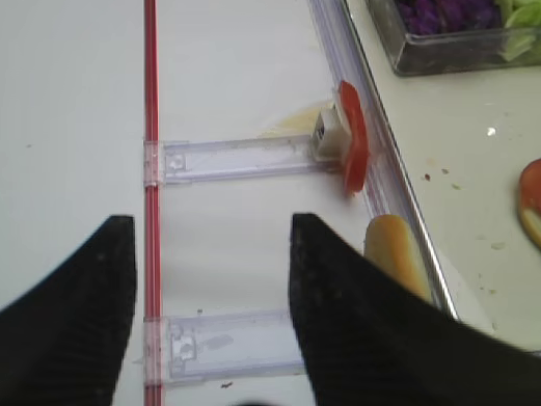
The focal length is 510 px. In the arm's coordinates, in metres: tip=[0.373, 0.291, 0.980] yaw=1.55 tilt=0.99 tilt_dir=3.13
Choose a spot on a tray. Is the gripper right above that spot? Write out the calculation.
Tray: at (461, 128)
Spot straight below the gripper: (211, 397)
Gap right in the image ≈ 0.203 m
Gap up in the image ≈ 0.192 m
Image right, in the arm's axes = (cos(yaw), sin(yaw)) = (cos(1.55), sin(1.55)) = (0.021, 1.000)
Image up, in the arm's axes = (-sin(yaw), cos(yaw)) = (-1.000, 0.021)
Move = gap right · image right + gap up · image up = 0.203 · (0.021, 1.000) + 0.192 · (-1.000, 0.021) = (-0.188, 0.207) m
New position = tip + move = (0.373, 0.291) + (-0.188, 0.207) = (0.185, 0.498) m
Length of the move = √((-0.188)² + 0.207²) = 0.280 m
Lined up (within 0.02 m)? 0.280 ≥ 0.02, so no
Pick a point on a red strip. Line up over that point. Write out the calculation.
Red strip: at (152, 195)
Spot straight below the gripper: (211, 397)
Gap right in the image ≈ -0.044 m
Gap up in the image ≈ 0.136 m
Image right, in the arm's axes = (cos(yaw), sin(yaw)) = (cos(1.55), sin(1.55)) = (0.021, 1.000)
Image up, in the arm's axes = (-sin(yaw), cos(yaw)) = (-1.000, 0.021)
Move = gap right · image right + gap up · image up = -0.044 · (0.021, 1.000) + 0.136 · (-1.000, 0.021) = (-0.137, -0.041) m
New position = tip + move = (0.373, 0.291) + (-0.137, -0.041) = (0.236, 0.250) m
Length of the move = √((-0.137)² + (-0.041)²) = 0.143 m
Lined up already (within 0.02 m)? 0.143 ≥ 0.02, so no
